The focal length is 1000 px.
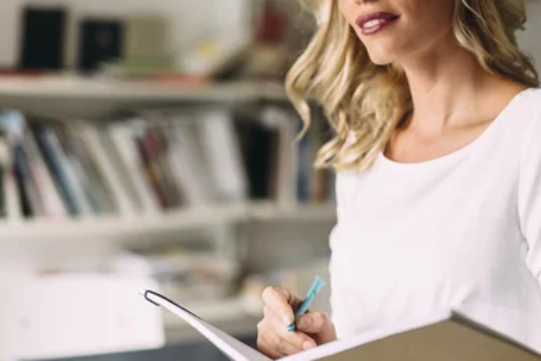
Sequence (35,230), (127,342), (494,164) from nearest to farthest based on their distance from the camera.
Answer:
(494,164) → (127,342) → (35,230)

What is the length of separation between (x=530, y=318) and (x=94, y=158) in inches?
84.7

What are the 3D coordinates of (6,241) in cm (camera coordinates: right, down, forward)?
(-88, 20, 335)

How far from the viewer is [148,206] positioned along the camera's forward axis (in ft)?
10.8

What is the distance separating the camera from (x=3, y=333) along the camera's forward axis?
2.56 meters

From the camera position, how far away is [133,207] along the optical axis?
3274mm

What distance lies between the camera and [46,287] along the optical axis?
261 centimetres

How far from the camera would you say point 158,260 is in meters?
3.33

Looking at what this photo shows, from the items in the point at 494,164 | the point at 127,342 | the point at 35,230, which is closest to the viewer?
the point at 494,164

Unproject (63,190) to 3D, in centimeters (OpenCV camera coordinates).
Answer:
(-66, 3, 318)

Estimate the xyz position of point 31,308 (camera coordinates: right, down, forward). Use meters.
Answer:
(-0.62, 0.33, 2.60)

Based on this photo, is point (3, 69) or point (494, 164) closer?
point (494, 164)

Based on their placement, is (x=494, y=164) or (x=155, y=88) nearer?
(x=494, y=164)

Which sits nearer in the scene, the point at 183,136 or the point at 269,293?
the point at 269,293

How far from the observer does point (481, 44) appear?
144 cm

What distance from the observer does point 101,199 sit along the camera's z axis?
3.22 meters

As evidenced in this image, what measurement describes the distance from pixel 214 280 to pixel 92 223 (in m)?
0.49

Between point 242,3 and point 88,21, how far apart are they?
53 centimetres

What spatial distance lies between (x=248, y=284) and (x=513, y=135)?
2.29 m

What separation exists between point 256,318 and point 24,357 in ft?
3.64

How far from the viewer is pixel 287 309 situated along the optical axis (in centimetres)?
138

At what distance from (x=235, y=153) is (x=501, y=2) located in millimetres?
2032

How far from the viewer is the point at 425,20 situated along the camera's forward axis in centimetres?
140
